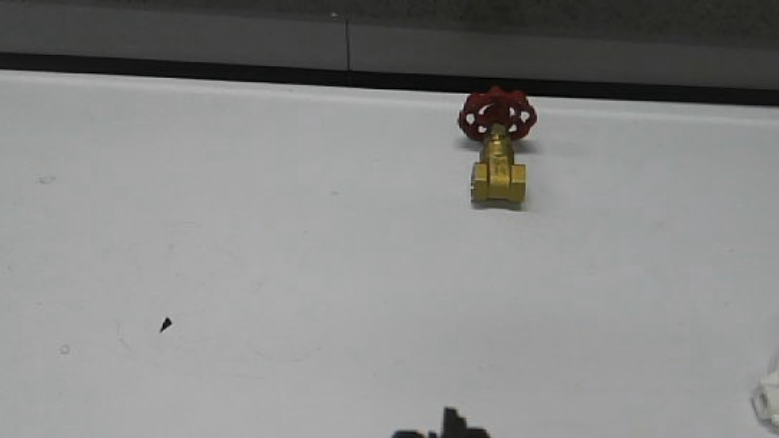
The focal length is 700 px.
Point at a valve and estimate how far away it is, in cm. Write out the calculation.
Pixel: (498, 115)
Opposite edges: (494, 200), (498, 86)
Apparent span = √((498 - 494)² + (200 - 86)²) = 114 px
Real span ≈ 7.4 cm
Distance = focal length · real span / apparent span = 700 · 7.4 / 114 = 45.4 cm
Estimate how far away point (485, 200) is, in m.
0.464
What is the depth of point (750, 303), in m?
0.419
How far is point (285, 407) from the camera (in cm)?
36.3
